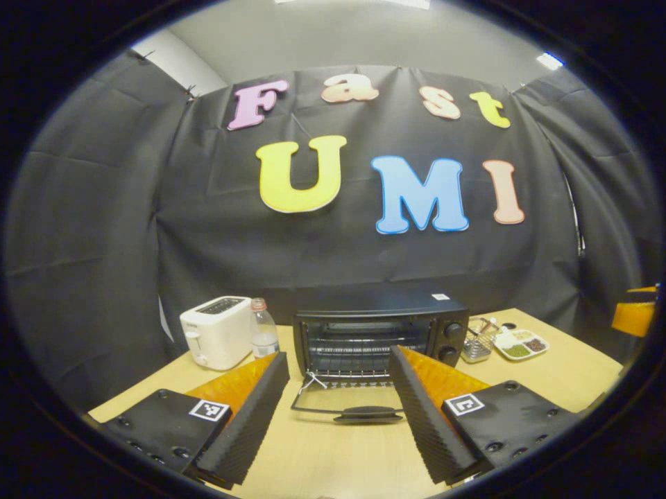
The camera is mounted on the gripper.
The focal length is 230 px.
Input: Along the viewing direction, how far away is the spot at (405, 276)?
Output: 0.745 meters
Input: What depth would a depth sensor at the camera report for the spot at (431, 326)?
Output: 0.381 meters
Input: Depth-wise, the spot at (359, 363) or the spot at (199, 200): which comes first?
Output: the spot at (359, 363)
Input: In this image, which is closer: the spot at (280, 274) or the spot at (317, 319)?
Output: the spot at (317, 319)
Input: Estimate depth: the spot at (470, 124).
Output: 0.728 meters
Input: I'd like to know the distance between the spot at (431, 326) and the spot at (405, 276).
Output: 0.374 meters
